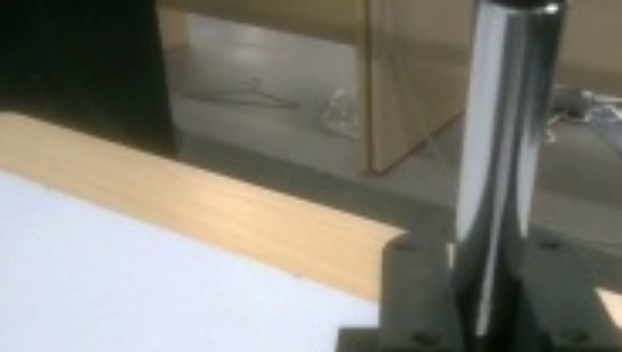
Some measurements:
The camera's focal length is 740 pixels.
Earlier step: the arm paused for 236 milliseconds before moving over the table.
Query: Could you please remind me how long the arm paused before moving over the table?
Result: The arm paused for 236 milliseconds.
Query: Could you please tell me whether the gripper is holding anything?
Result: No held object can be seen in the photo.
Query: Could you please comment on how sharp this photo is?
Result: The photo is rather blurry and low in detail.
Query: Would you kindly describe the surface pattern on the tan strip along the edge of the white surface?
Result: It has a light wood-grain look.
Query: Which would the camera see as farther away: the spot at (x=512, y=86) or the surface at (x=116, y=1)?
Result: the surface at (x=116, y=1)
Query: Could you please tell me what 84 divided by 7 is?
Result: It is 12.
